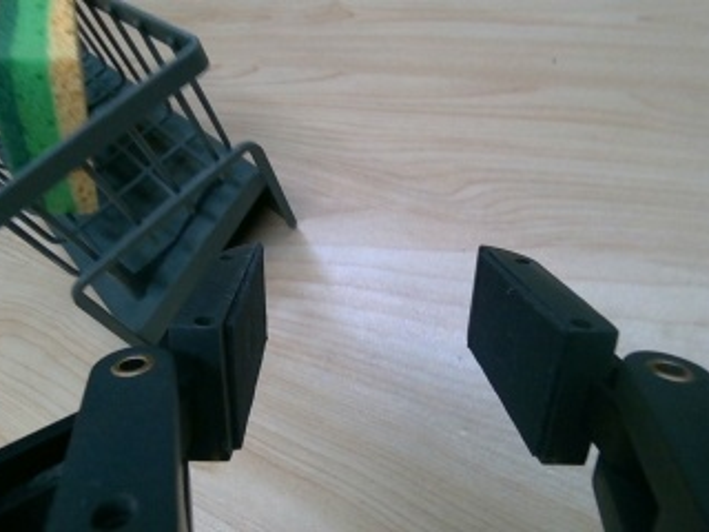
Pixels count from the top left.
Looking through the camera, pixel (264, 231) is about 10 inches away.
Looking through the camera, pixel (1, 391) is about 9 inches away.
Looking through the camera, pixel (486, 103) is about 10 inches away.
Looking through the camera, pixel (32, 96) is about 6 inches away.
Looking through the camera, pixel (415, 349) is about 8 inches away.
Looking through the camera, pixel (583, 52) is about 10 inches away.
